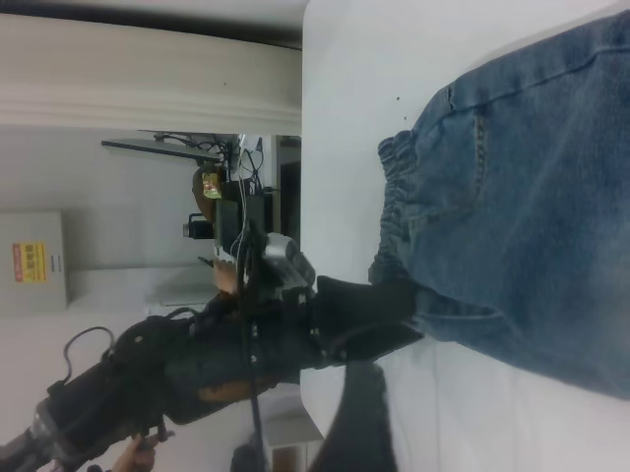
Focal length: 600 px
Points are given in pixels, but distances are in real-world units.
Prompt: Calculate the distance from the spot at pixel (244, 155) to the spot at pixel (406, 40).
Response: 1.40 meters

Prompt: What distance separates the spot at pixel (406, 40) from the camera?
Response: 0.55 meters

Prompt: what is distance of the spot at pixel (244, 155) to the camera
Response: 1.91 meters

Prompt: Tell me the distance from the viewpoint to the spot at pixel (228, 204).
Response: 2.27 meters

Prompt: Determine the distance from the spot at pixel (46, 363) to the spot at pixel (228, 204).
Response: 1.28 meters

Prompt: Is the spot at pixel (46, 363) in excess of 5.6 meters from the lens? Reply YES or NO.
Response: NO

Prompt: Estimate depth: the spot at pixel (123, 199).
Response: 2.96 meters

